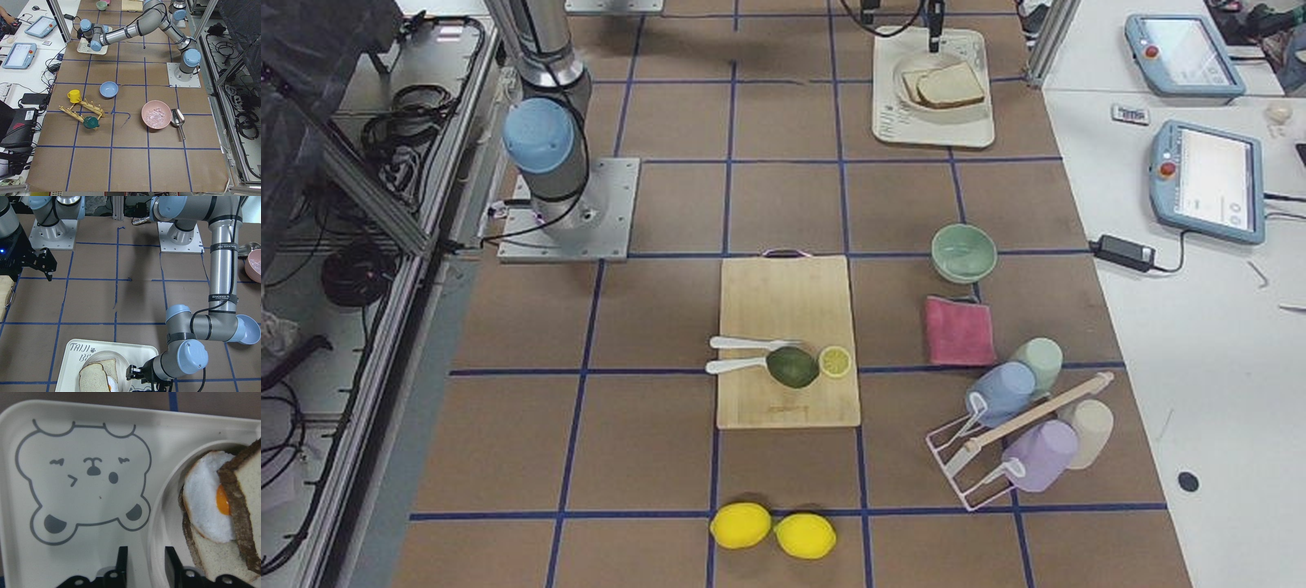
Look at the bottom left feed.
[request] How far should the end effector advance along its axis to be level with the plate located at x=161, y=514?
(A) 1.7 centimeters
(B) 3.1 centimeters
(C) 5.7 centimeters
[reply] B
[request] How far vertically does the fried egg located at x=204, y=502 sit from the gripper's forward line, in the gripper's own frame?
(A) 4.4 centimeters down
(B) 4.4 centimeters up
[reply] B
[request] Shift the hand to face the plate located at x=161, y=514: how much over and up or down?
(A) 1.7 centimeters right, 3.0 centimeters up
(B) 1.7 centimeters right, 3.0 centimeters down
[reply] A
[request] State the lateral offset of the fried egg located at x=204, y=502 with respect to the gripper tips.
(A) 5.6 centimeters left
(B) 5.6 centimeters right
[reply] B
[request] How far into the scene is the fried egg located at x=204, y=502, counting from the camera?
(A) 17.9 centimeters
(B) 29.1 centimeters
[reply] A
